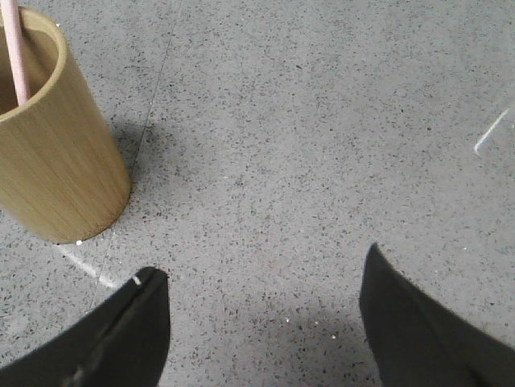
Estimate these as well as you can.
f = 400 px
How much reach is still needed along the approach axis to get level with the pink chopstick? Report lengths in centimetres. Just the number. 12.3
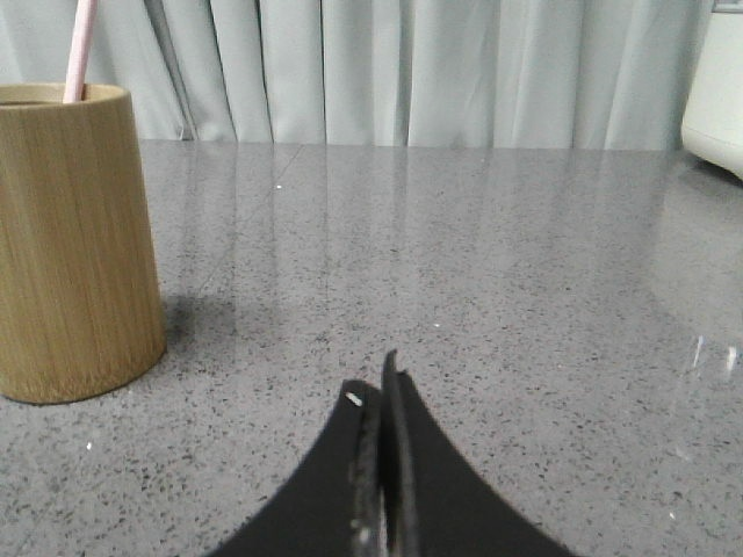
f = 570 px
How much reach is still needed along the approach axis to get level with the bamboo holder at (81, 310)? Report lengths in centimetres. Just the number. 12.7
